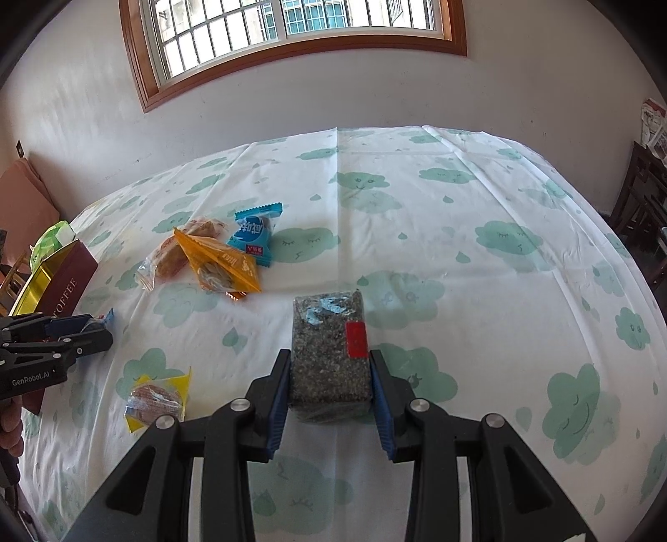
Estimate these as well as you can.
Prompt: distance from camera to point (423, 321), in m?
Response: Point (423, 321) sits about 0.143 m away.

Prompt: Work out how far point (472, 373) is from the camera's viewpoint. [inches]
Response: About 4.6 in.

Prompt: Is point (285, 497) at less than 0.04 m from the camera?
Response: no

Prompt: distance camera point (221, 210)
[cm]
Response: 26.8 cm, roughly.

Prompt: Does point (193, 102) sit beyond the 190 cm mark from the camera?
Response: no

